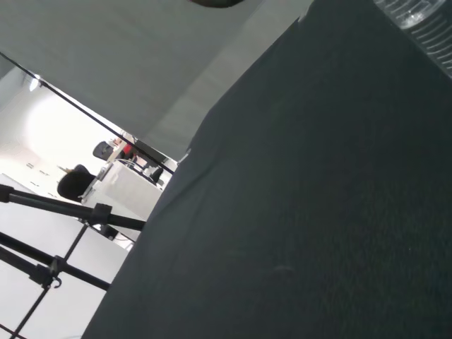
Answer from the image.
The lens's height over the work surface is 14 centimeters.
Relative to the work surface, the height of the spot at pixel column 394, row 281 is 0 centimeters.
